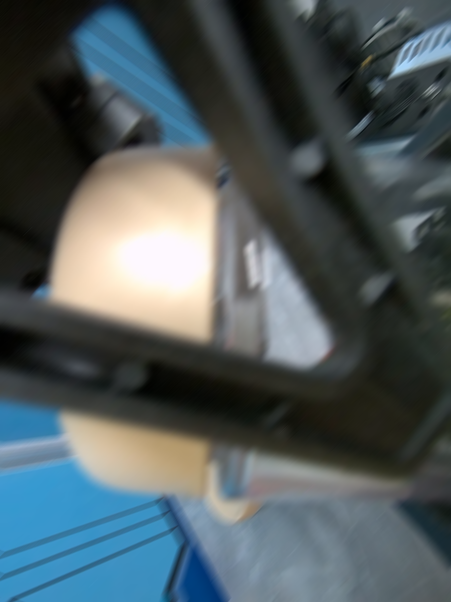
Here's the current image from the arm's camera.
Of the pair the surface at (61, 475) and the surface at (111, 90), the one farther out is the surface at (61, 475).
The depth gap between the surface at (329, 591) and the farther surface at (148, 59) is 227 millimetres.
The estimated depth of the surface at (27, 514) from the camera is 429 millimetres.
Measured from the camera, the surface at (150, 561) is 412 millimetres away.
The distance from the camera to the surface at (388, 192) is 74 millimetres.
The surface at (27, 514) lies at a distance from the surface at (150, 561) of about 239 millimetres.
